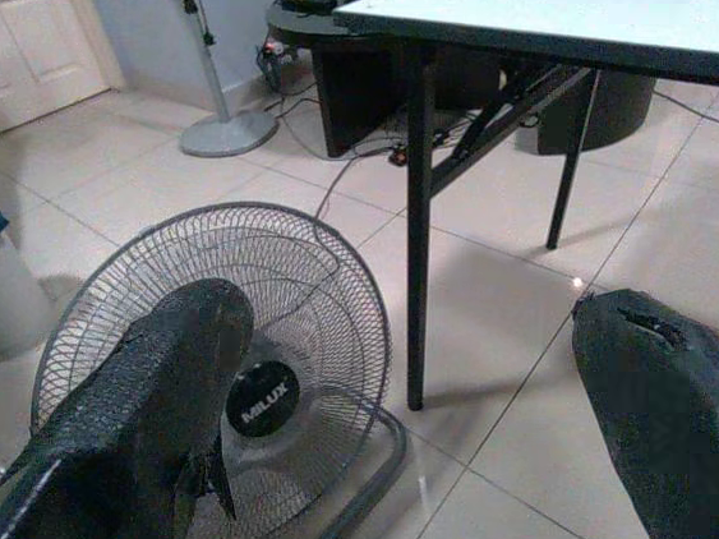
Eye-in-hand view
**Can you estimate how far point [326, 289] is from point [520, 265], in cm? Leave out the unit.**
66.1

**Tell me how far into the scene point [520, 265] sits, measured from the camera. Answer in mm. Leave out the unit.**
1209

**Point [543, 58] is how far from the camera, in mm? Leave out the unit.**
415

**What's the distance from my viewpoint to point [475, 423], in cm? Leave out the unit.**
92.1

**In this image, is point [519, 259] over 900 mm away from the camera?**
Yes.

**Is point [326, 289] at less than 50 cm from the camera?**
No.

